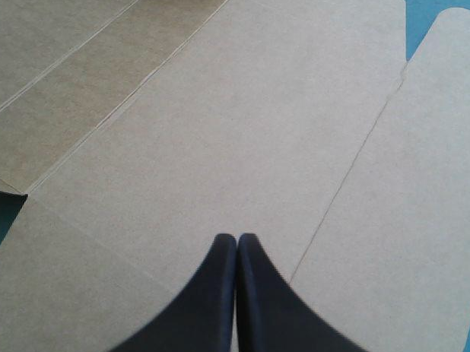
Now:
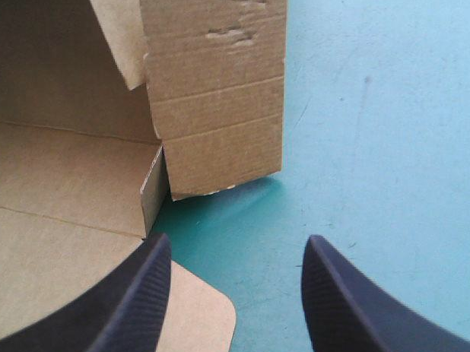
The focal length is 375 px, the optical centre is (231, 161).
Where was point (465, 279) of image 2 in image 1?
out of view
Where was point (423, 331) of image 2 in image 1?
on the gripper
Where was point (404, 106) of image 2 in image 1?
out of view
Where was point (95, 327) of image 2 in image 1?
on the gripper
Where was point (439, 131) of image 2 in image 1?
out of view
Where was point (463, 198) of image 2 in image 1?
out of view
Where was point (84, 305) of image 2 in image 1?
on the gripper
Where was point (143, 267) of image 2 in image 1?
on the gripper
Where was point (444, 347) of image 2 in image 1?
on the gripper
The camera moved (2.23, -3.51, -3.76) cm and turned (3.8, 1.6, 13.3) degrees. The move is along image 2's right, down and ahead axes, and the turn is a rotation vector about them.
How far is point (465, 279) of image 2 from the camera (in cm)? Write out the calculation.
In image 1: out of view, so can't triangulate
Depth by eye ≈ 26.9 cm
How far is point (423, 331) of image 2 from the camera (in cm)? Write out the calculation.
In image 1: it moves with the camera, so can't triangulate
Depth by eye ≈ 7.0 cm
